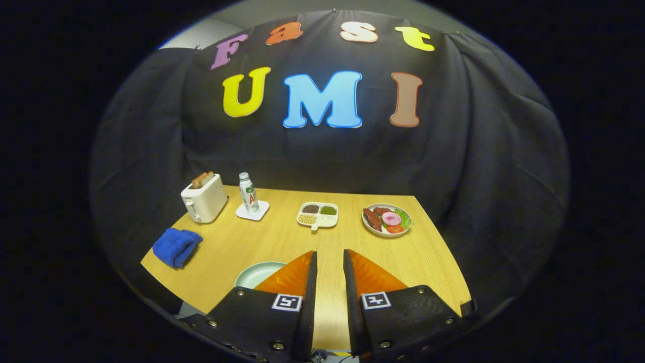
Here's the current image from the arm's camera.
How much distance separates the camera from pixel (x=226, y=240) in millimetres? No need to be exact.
491 millimeters

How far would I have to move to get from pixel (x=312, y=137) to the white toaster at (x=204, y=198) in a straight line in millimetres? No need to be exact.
567 millimeters

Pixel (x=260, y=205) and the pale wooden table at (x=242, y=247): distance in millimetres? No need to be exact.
278 millimeters

